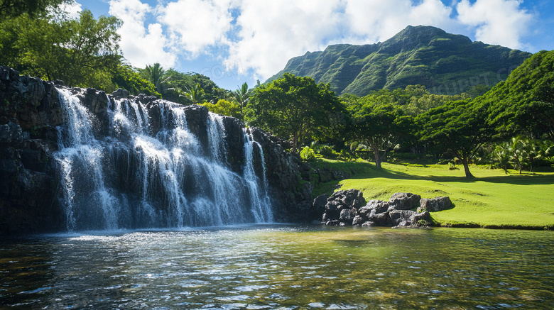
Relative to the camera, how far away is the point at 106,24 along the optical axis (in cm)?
3938

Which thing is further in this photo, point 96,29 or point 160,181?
point 96,29

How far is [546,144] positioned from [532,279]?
183ft

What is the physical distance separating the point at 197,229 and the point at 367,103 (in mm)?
44469

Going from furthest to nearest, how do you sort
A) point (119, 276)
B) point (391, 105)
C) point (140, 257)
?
point (391, 105), point (140, 257), point (119, 276)

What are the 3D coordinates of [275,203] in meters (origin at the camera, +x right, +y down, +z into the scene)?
(-0.20, 5.60, 33.03)

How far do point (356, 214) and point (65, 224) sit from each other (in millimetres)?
22499

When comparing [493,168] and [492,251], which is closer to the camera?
[492,251]

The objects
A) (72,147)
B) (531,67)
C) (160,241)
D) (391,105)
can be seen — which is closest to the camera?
(160,241)

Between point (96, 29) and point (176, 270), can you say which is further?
point (96, 29)

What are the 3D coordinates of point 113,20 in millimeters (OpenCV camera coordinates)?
(-22529, -18570, 39812)

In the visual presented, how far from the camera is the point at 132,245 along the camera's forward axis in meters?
12.8

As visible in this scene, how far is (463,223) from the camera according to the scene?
20.3 meters

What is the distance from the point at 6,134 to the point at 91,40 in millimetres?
26188

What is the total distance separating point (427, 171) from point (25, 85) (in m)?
57.0

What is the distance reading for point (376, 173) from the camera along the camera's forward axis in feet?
154

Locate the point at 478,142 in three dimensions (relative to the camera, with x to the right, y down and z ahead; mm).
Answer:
(29318, -1861, 42125)

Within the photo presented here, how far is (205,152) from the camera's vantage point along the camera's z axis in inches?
1265

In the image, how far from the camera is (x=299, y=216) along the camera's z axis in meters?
32.6

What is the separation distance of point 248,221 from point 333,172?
1808cm

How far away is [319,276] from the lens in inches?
286

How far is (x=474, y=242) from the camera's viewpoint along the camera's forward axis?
42.9ft

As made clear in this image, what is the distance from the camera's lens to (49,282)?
260 inches
